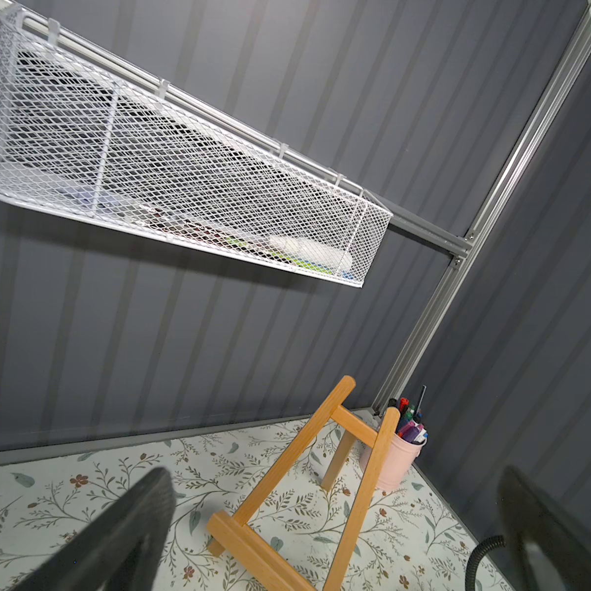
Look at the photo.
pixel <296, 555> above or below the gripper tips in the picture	Below.
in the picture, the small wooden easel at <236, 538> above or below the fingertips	Below.
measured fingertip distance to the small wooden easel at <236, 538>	393 millimetres.
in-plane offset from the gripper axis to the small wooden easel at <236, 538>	Left by 116 millimetres, then down by 335 millimetres.
